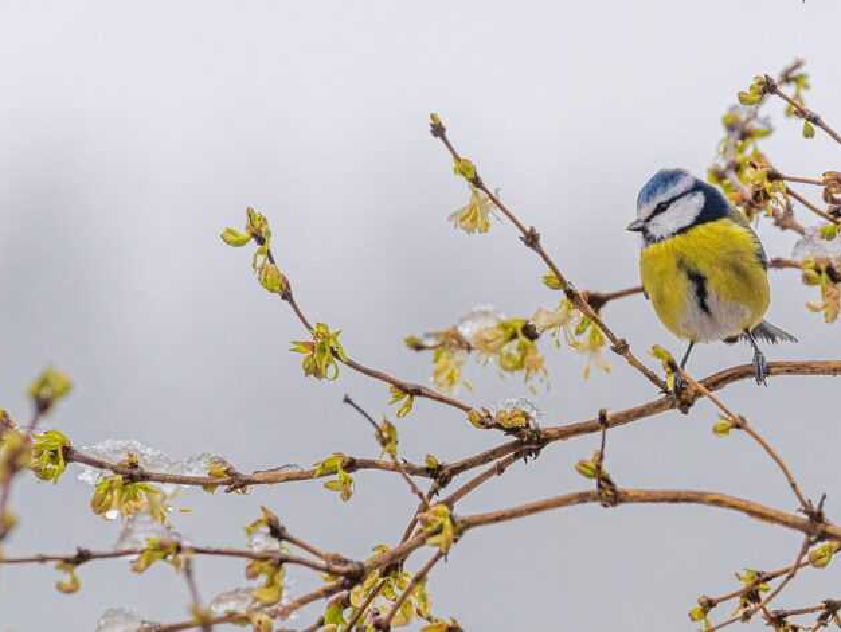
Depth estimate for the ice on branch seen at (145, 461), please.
28.0 inches from the camera.

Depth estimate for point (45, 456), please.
27.8 inches from the camera.

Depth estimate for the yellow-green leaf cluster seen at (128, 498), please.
27.9 inches from the camera.

